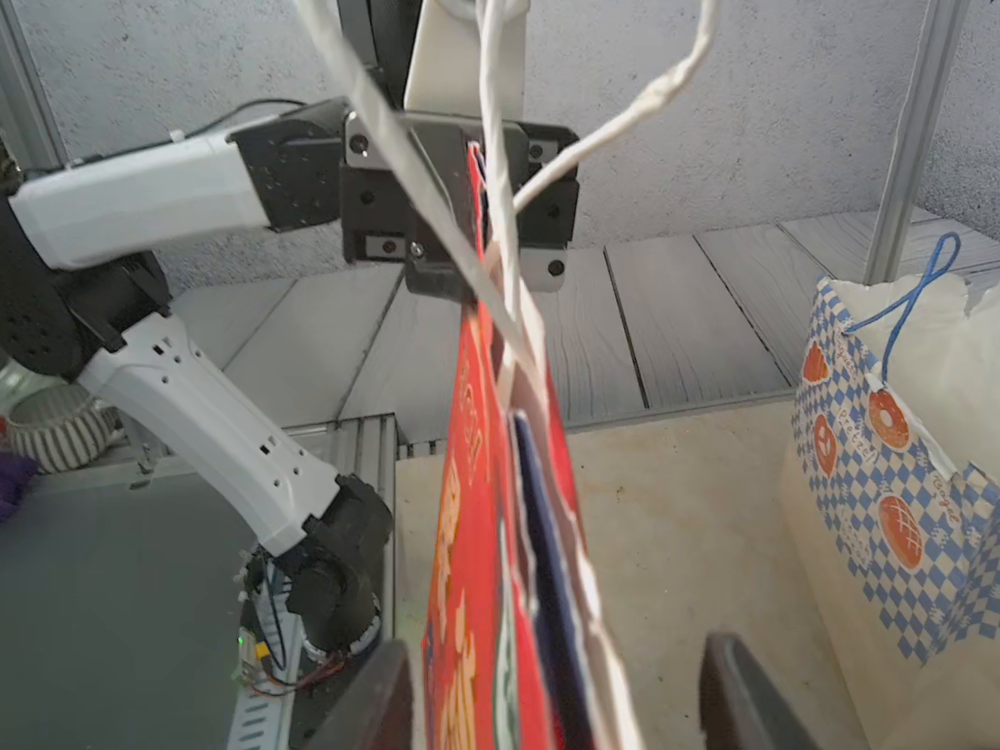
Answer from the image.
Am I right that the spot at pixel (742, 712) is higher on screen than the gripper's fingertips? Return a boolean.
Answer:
False
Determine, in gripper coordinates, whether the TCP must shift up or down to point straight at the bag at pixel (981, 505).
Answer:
Down
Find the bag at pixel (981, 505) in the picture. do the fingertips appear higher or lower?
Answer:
Lower
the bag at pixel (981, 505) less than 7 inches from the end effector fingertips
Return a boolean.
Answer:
False
